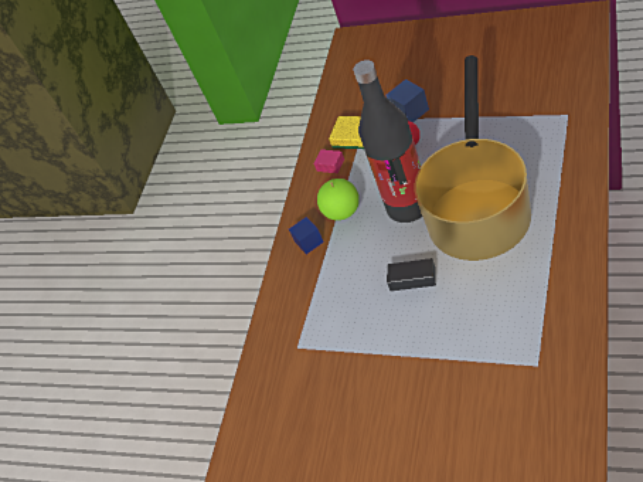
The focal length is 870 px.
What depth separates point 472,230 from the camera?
1274mm

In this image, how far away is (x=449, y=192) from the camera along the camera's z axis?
56.29 inches

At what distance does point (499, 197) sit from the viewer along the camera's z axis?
54.82 inches

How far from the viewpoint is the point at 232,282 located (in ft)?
7.440

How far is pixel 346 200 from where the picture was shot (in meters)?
1.419

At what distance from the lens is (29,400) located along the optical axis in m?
2.219

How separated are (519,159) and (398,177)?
0.604 feet

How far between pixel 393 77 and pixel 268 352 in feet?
2.023

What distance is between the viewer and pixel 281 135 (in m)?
2.571

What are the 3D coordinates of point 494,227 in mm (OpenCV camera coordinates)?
(255, -20, 1275)

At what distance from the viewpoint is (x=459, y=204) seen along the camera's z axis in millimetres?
1407

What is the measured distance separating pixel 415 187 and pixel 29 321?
1450 millimetres

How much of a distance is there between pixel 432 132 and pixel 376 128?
28.6cm

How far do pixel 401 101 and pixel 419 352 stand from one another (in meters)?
0.489

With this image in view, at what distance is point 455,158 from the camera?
1.388m

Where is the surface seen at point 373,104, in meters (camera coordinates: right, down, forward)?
(0.075, -0.197, 1.252)

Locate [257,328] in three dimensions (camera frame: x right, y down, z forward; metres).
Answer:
(-0.102, 0.137, 1.378)
